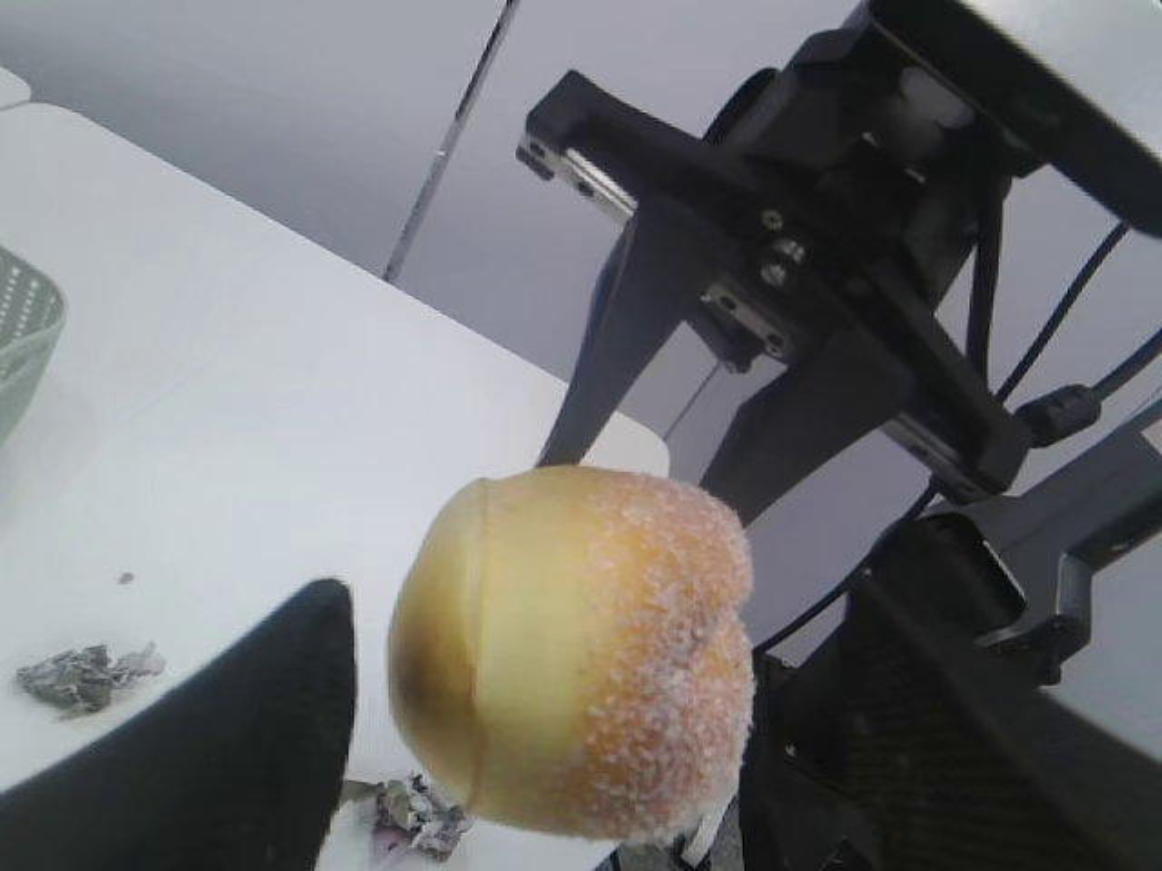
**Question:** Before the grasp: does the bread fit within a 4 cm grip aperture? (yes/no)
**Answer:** No

